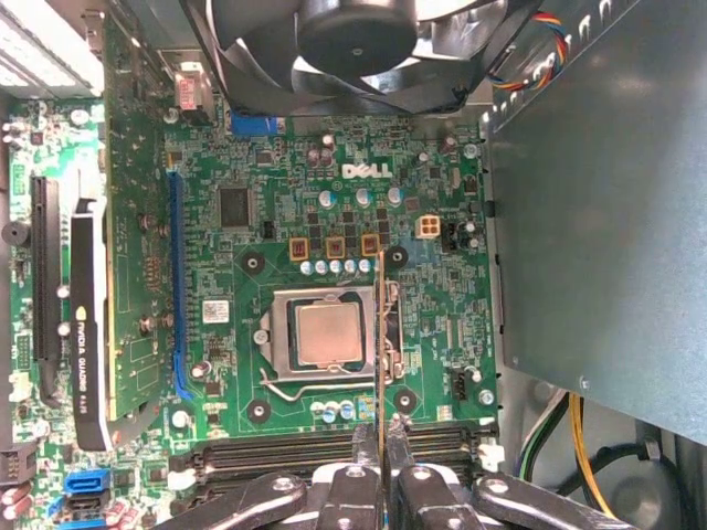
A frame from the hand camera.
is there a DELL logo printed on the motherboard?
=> Yes, in white lettering.
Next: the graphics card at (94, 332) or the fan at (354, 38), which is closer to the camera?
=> fan
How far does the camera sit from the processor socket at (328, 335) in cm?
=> 22.0
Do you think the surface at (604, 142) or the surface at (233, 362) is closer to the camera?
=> surface at (604, 142)
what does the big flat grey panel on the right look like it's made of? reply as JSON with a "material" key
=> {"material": "metal"}
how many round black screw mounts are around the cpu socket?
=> There are four round black mounts around the socket.
